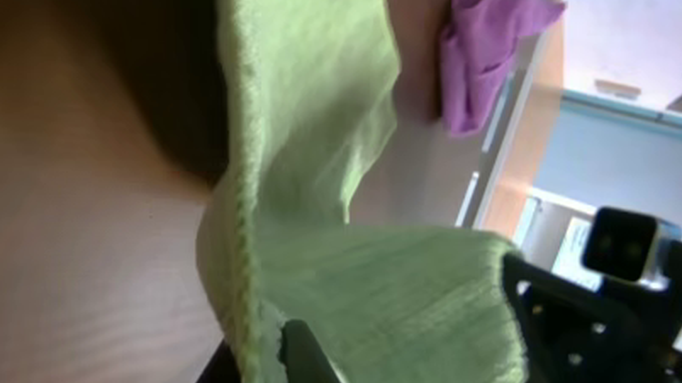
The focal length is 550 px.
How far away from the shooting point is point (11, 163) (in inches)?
5.86

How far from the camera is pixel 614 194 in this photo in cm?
301.5

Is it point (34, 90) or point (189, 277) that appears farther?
point (189, 277)

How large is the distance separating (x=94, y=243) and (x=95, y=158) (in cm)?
3.5

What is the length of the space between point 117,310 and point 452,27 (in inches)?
15.41

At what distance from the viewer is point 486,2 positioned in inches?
19.57

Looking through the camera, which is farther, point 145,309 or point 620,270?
point 620,270

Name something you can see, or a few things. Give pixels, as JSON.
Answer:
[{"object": "cloth", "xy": [304, 134]}]

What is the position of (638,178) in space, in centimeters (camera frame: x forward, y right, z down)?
(298.3, 147.4, -7.3)

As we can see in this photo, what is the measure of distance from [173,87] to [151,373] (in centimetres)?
14.9

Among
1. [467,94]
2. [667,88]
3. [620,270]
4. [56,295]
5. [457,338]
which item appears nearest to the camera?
[56,295]

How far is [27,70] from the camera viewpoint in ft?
0.47

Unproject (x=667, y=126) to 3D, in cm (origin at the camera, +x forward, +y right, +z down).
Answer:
(288.7, 156.9, -32.7)

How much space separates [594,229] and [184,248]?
253 mm

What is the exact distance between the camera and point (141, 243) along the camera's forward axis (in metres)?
0.22

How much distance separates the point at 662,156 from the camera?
2.92 meters

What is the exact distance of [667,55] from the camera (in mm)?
1476

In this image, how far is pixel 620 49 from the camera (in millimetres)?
1532
